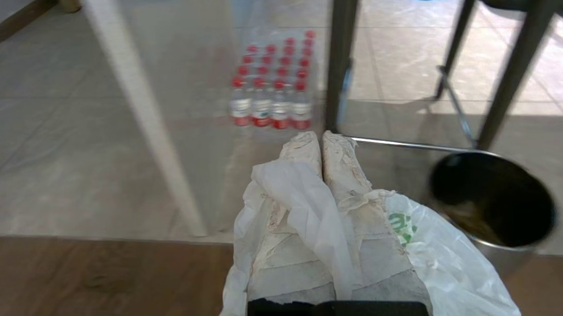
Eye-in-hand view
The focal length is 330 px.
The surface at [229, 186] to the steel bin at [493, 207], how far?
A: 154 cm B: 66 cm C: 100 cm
B
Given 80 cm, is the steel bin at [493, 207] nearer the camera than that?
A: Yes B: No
A
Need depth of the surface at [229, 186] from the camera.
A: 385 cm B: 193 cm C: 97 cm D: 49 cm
C
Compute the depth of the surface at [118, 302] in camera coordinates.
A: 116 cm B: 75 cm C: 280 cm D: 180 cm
B
